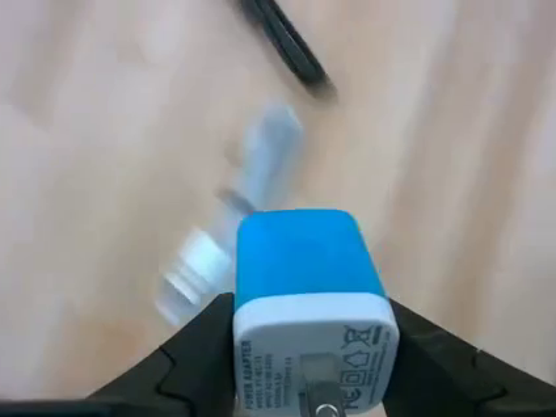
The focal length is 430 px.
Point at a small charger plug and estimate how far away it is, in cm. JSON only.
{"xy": [314, 319], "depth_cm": 7.7}
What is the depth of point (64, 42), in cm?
22.9
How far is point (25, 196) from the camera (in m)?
0.225
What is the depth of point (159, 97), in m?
0.241
